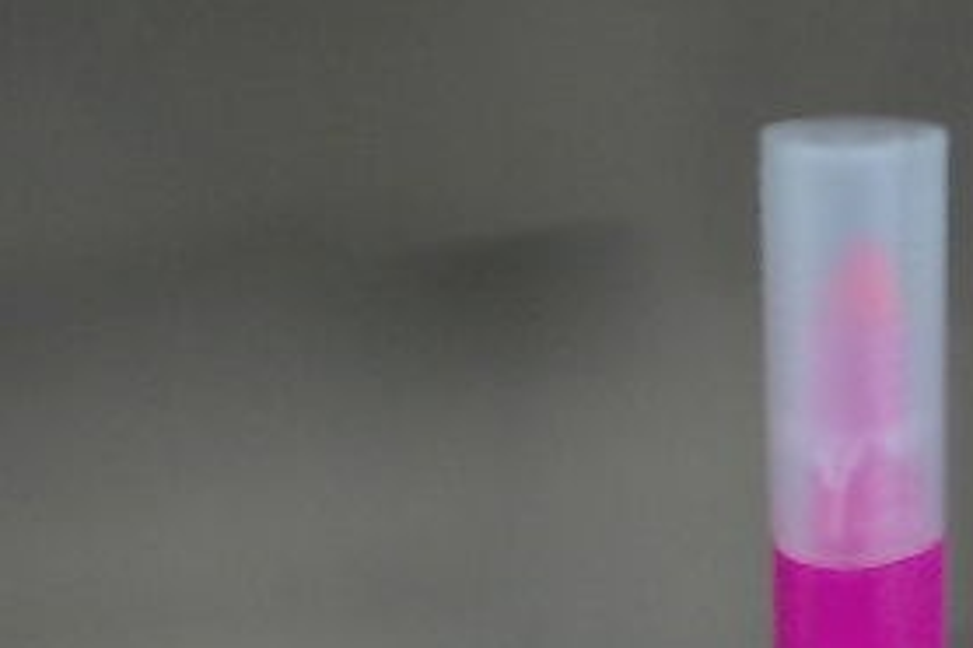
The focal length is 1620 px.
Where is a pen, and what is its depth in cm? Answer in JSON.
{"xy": [852, 187], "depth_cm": 12.9}
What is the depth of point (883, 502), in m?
0.134
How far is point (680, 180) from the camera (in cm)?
18.5
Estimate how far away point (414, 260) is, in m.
0.191
